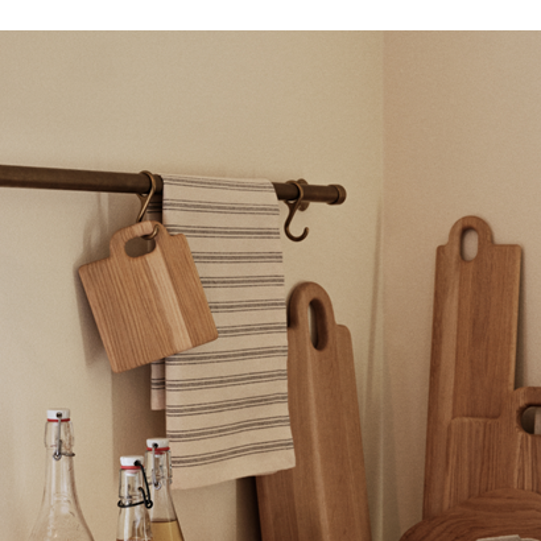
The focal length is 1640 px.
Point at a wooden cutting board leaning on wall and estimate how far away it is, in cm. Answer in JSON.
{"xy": [469, 342], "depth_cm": 241.1}
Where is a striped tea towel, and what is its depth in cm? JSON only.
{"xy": [247, 343], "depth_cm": 217.5}
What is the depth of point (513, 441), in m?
2.355
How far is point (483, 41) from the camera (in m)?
2.388
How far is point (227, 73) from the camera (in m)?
2.216
